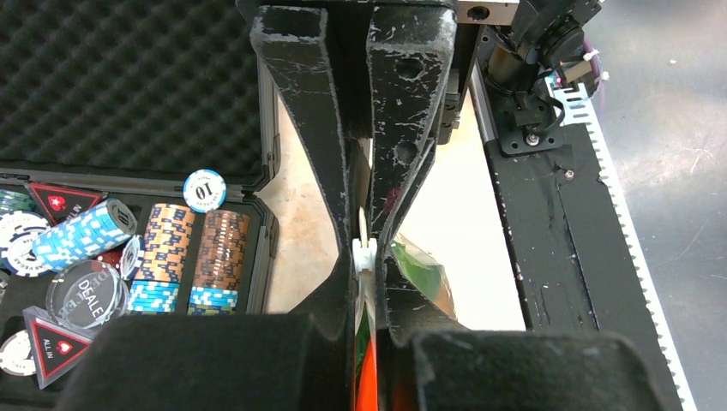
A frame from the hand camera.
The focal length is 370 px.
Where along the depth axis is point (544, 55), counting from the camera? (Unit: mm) 318 mm
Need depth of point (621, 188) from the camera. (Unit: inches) 15.4 in
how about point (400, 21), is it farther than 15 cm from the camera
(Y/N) N
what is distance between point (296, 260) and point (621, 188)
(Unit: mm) 351 mm
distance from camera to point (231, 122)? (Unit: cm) 34.4 cm
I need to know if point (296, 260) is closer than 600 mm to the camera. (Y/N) Y
